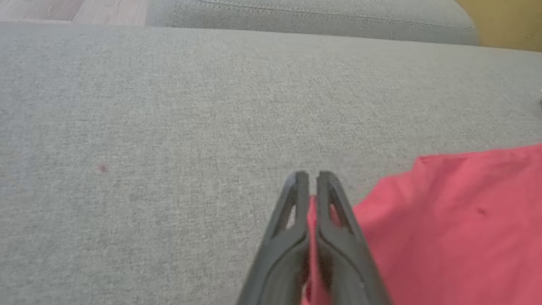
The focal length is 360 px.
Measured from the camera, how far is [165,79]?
0.25m

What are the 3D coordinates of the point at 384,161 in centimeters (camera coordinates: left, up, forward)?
(-6.6, -0.5, 20.3)

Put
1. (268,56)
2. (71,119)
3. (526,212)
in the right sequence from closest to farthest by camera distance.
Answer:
1. (526,212)
2. (71,119)
3. (268,56)

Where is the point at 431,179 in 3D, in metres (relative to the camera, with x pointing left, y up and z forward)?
(-0.086, -0.015, 0.184)

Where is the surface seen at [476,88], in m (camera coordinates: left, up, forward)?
(-0.174, 0.054, 0.283)

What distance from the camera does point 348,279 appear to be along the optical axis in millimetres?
69

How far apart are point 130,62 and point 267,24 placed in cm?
28.2

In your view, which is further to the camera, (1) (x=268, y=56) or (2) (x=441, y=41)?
(2) (x=441, y=41)

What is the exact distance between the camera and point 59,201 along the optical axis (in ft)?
0.55

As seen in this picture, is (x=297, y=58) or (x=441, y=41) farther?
(x=441, y=41)

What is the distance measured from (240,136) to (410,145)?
0.10 metres

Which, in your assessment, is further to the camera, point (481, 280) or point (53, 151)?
point (53, 151)

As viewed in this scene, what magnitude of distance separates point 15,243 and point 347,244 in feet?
0.46

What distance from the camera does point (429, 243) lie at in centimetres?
15.9

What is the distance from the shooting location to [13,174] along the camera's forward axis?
17.5 cm

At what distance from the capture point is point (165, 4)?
19.64 inches

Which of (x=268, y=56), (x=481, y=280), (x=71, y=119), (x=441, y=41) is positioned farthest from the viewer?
(x=441, y=41)

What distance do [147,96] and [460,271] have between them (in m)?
0.20

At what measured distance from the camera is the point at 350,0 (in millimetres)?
520

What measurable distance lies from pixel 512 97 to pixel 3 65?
0.38 m

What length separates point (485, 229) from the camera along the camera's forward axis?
0.17 metres

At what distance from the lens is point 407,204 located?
16.6 centimetres

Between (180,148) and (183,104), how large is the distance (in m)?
0.04
